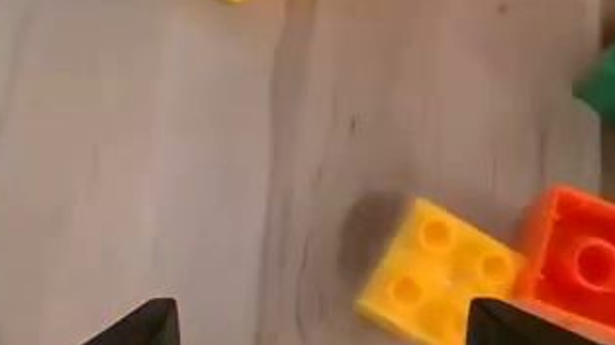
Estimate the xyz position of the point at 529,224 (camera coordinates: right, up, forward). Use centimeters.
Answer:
(6.1, -1.5, 17.9)

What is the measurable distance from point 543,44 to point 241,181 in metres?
0.10

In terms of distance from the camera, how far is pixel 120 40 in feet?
0.63

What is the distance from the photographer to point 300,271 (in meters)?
0.18

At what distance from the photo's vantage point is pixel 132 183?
180 millimetres

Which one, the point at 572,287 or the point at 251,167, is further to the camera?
the point at 251,167

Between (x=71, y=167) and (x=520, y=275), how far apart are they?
4.97 inches

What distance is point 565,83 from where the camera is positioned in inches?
7.83

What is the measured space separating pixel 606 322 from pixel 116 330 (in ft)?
0.40

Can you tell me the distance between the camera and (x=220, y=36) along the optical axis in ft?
0.64

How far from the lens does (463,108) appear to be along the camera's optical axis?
19.4 cm

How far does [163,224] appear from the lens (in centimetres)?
17.8

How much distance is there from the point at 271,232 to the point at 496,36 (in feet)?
0.30

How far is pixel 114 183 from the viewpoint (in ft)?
0.59

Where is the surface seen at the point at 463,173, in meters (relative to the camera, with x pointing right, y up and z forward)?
(0.045, -0.001, 0.188)

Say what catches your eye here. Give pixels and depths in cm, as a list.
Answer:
- flat yellow block [439,277]: 16.0 cm

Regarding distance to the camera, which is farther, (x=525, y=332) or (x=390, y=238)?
(x=390, y=238)

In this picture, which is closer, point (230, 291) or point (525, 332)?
point (525, 332)
